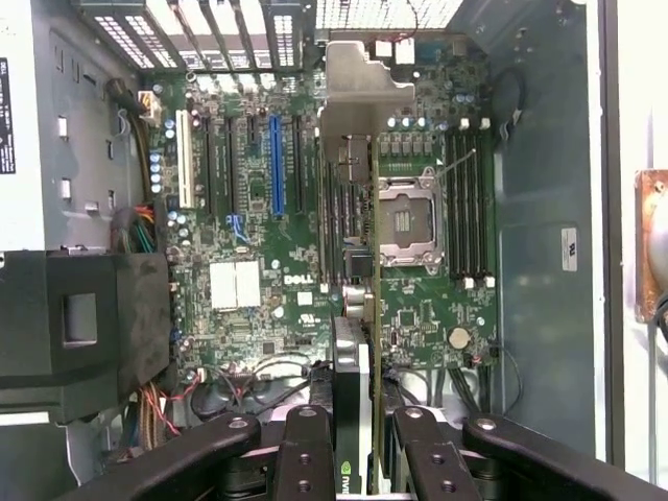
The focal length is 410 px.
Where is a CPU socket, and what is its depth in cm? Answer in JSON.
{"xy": [411, 206], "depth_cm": 38.8}
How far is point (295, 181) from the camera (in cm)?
37.7
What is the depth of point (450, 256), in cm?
39.1
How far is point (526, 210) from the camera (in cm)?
34.4
